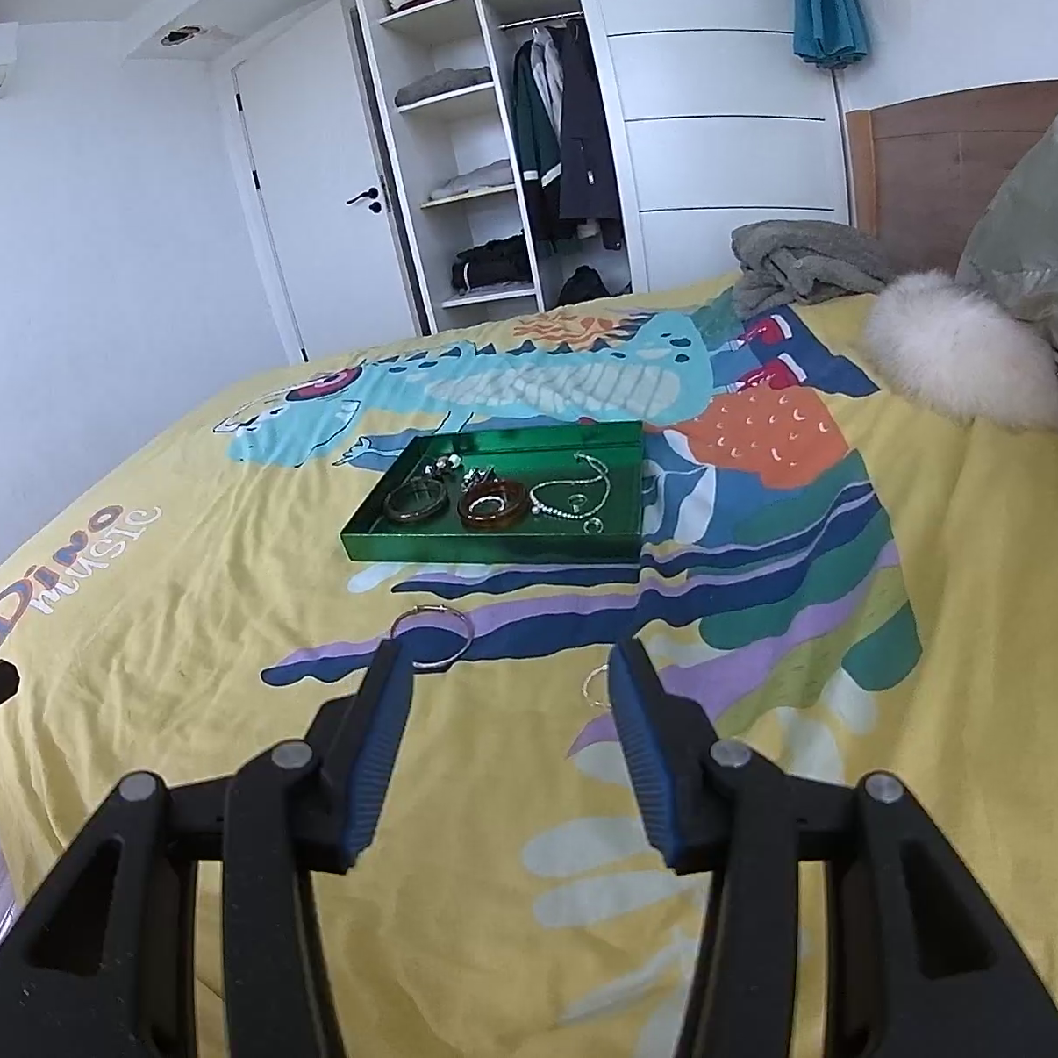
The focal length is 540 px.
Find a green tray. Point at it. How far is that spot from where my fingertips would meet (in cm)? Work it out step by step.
Where the fingertips would meet: pixel (515, 656), depth ≈ 12.9 cm
Green tray: pixel (520, 453), depth ≈ 67.4 cm
Forward = object depth − fingertip depth = 67.4 − 12.9 = 54.5 cm
Right of the fingertips ≈ 1.1 cm
Down from the fingertips ≈ -10.4 cm
Straight-line distance = √(forward² + right² + down²) = √(54.5² + 1.1² + (-10.4)²) = 55.5 cm
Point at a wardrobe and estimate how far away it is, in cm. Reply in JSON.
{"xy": [720, 129], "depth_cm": 121.9}
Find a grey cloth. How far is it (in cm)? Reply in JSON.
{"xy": [804, 260], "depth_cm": 72.6}
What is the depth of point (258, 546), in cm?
61.5
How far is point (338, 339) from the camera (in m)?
2.504
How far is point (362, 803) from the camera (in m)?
0.075
